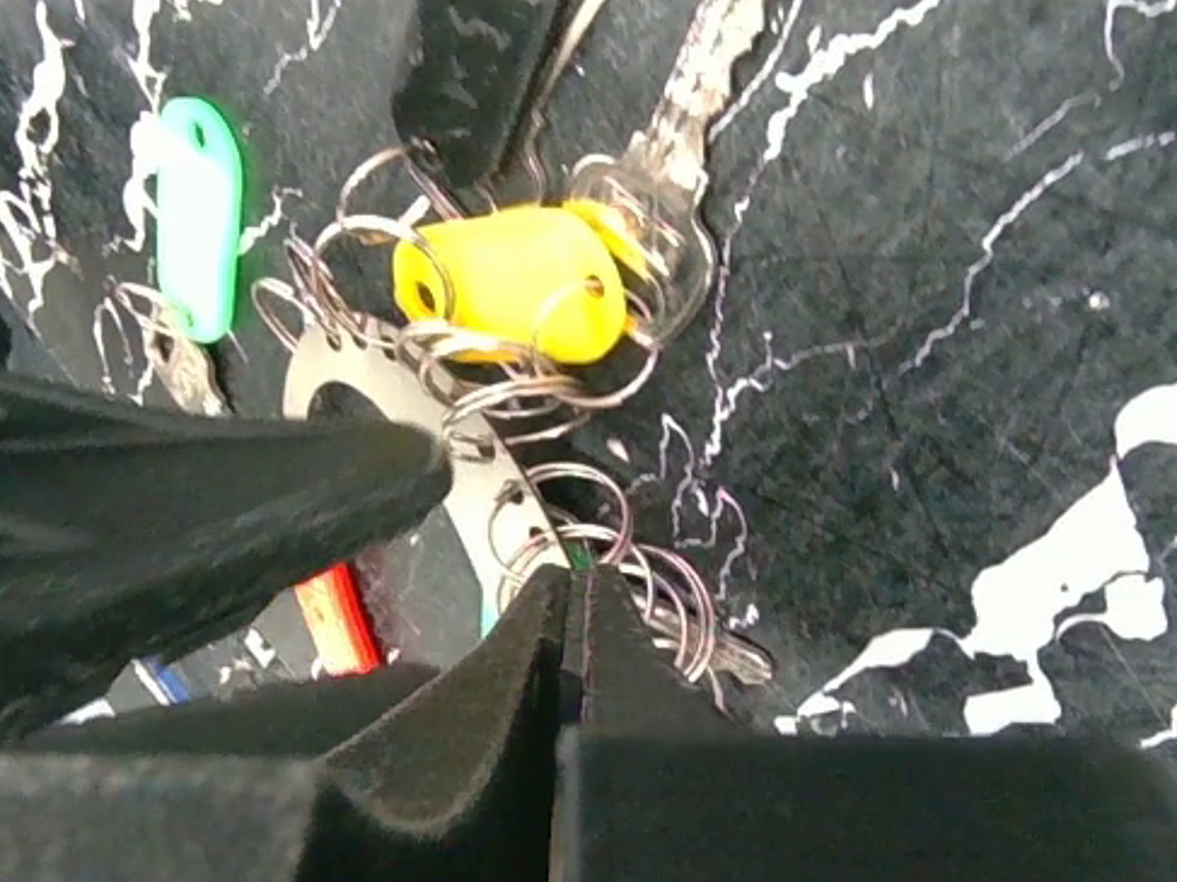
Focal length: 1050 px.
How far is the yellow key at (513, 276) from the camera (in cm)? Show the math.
True size ~ 2.0 cm
Edge pixels: (496, 336), (533, 206)
Apparent size = sqrt((533 - 496)**2 + (336 - 206)**2) = 135 px
Distance from the camera = focal length * true size / apparent size = 1050 * 2.0 / 135 = 15.6 cm
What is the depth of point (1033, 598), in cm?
12.6
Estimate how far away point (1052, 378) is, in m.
0.11
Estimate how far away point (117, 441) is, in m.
0.11
